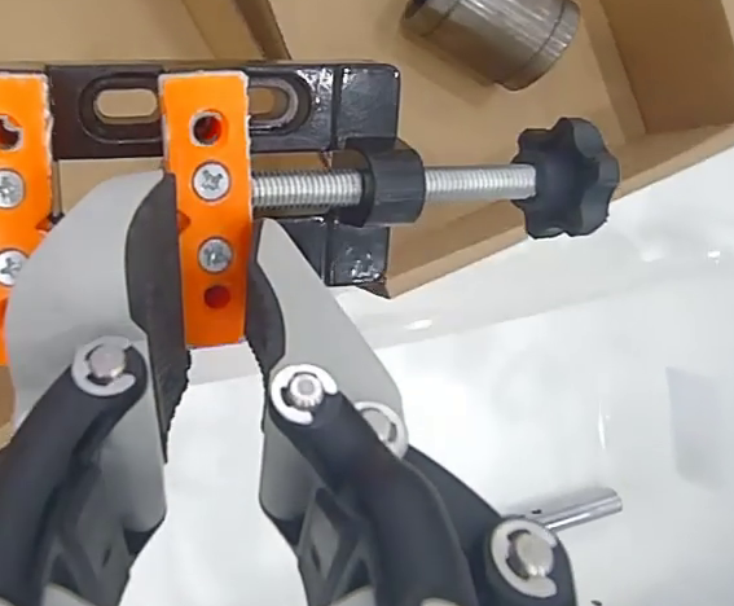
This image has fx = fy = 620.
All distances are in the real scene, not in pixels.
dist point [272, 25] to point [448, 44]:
0.107 meters
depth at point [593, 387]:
0.409 meters
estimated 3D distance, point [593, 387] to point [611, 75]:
0.182 meters
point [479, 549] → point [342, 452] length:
0.020 meters
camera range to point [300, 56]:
0.318 meters
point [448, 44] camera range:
0.321 meters
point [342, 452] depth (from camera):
0.082 meters
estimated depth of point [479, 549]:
0.083 meters
